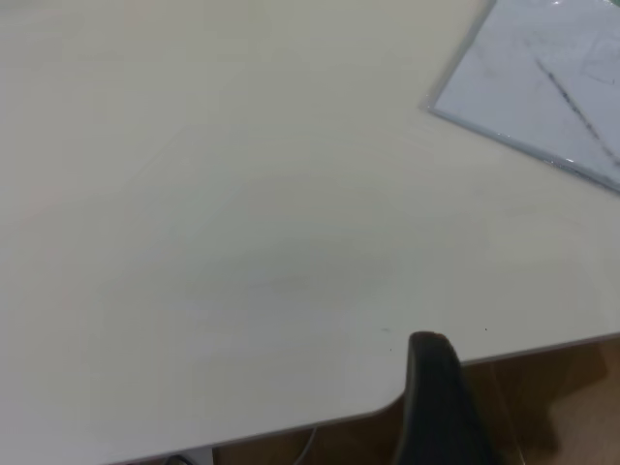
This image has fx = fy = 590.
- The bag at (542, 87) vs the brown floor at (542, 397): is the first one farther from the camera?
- Nope
